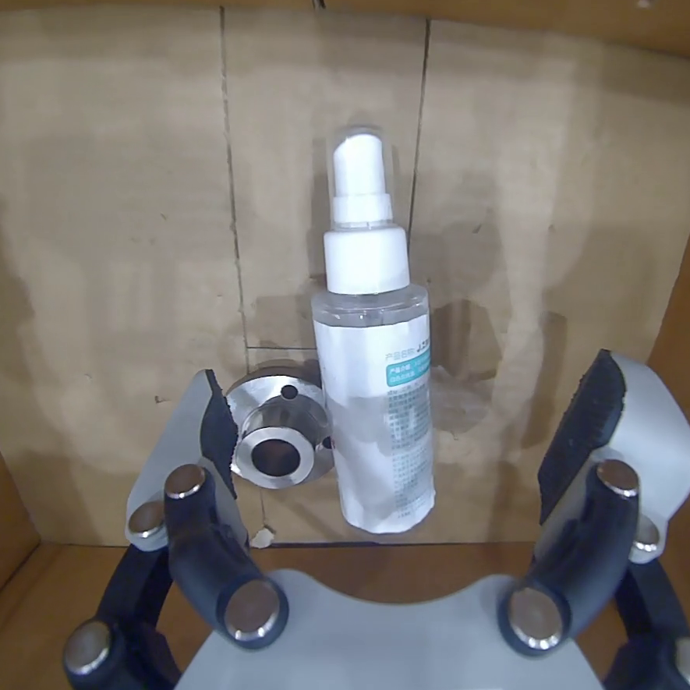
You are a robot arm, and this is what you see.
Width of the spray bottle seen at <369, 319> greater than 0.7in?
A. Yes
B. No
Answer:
A
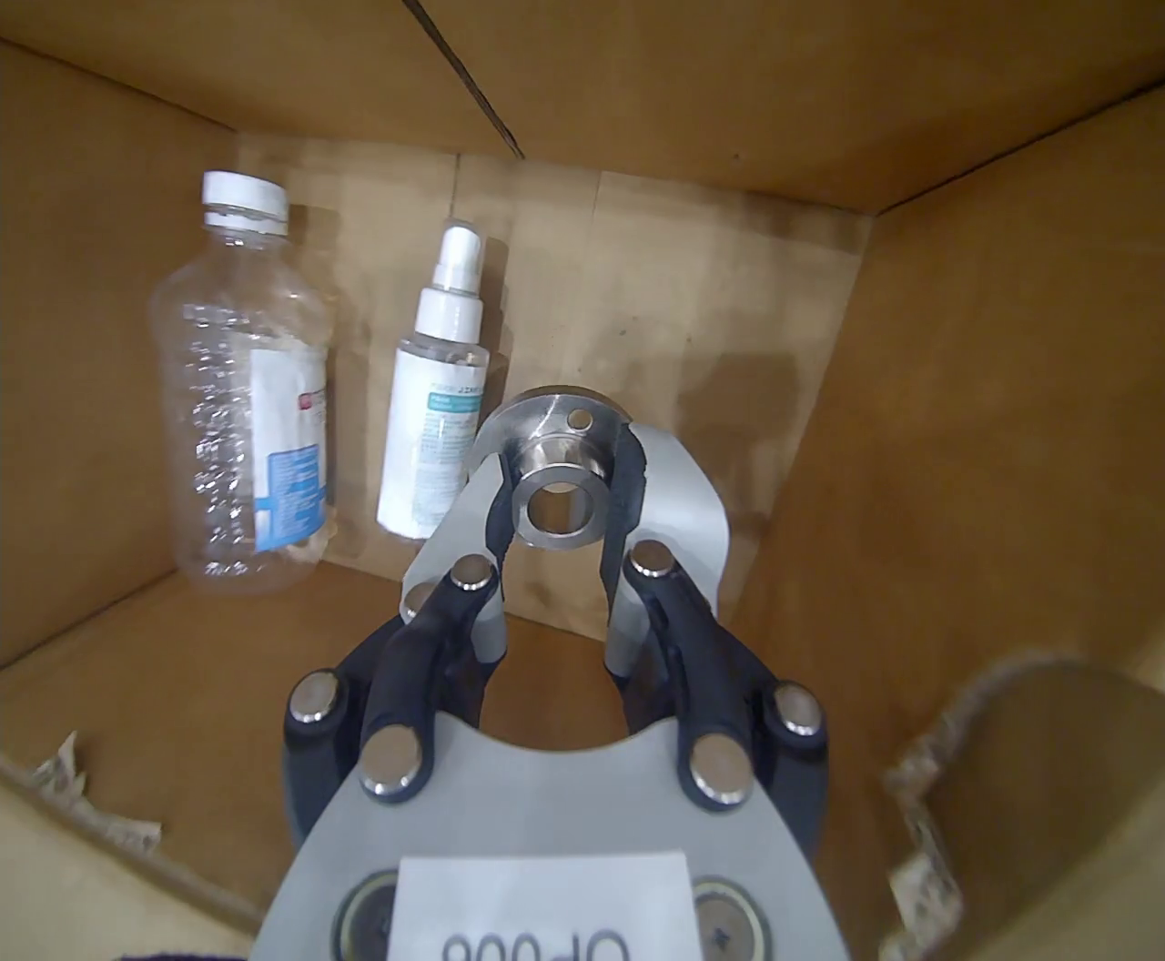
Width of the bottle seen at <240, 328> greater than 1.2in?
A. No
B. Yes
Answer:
B
